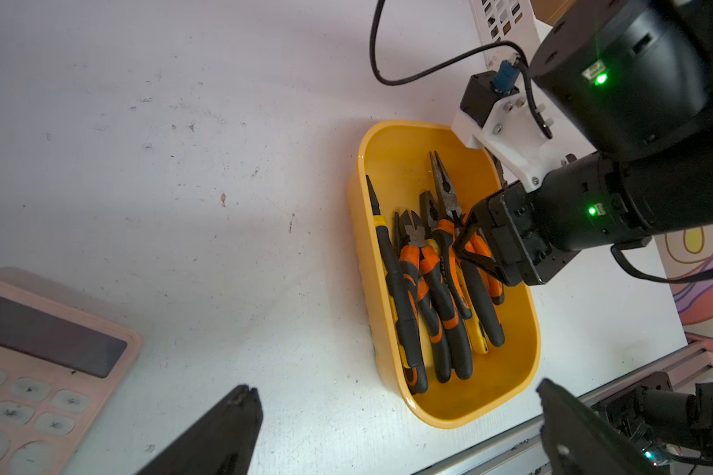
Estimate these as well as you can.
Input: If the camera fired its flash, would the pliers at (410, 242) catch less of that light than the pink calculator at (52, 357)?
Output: yes
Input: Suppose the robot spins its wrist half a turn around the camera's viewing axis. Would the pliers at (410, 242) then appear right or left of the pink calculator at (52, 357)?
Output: left
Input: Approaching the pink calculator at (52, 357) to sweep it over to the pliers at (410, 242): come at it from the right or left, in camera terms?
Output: left
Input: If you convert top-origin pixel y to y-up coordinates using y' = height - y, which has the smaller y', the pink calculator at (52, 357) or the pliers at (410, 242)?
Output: the pink calculator
